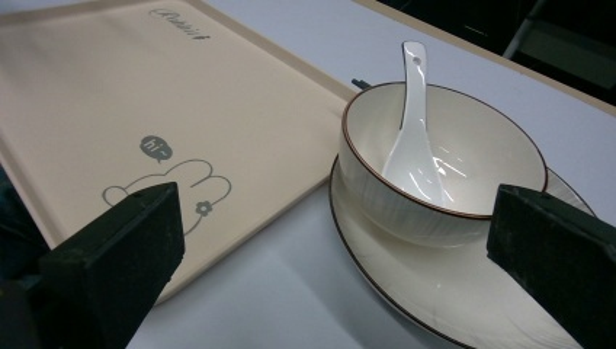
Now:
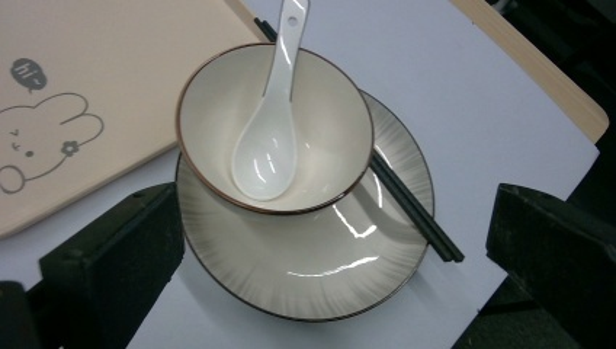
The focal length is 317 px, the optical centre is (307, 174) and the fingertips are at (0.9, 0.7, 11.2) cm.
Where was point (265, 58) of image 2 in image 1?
[392, 97]
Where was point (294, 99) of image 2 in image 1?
[429, 129]
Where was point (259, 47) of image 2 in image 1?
[389, 86]
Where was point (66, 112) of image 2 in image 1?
[194, 176]
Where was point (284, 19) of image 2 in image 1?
[409, 61]
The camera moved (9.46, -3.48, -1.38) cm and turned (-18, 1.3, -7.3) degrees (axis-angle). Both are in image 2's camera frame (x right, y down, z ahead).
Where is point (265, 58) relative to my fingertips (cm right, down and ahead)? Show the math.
In image 1: (392, 97)
Lens distortion: small
With the camera's turn undone = (392, 97) rotated by (18, -1.3, 7.3) degrees = (412, -7)
Shift in x = 412 − 265 = 147 px
Pixels from centre = 412 − 307 = 105 px
Depth = (focal length × move right − pixels from centre × move ahead) / shift = (317 × 9.46 − 105 × (-1.38)) / 147 = (2998.82 − (-144.9)) / 147 = 3143.72 / 147 = 21.4 cm
Right of the camera = (x − centre x) × depth / focal length = (265 − 307) × 21.4 / 317 = -2.8 cm
Down from the camera = (y − centre y) × depth / focal length = (58 − 174) × 21.4 / 317 = -7.8 cm
Offset = (right, down, depth) − fingertips = (-2.8, -7.8, 21.4) − (0.9, 0.7, 11.2) = (-3.7, -8.5, 10.2) cm
Between the fingers? no
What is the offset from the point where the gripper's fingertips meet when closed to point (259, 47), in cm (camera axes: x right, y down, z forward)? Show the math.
In image 1: (389, 86)
Lens distortion: small
With the camera's turn undone = (389, 86) rotated by (18, -1.3, 7.3) degrees = (412, -21)
Shift in x = 412 − 259 = 153 px
Pixels from centre = 412 − 307 = 105 px
Depth = (focal length × move right − pixels from centre × move ahead) / shift = (317 × 9.46 − 105 × (-1.38)) / 153 = (2998.82 − (-144.9)) / 153 = 3143.72 / 153 = 20.5 cm
Right of the camera = (x − centre x) × depth / focal length = (259 − 307) × 20.5 / 317 = -3.1 cm
Down from the camera = (y − centre y) × depth / focal length = (47 − 174) × 20.5 / 317 = -8.2 cm
Offset = (right, down, depth) − fingertips = (-3.1, -8.2, 20.5) − (0.9, 0.7, 11.2) = (-4.0, -8.9, 9.3) cm
Between the fingers? no
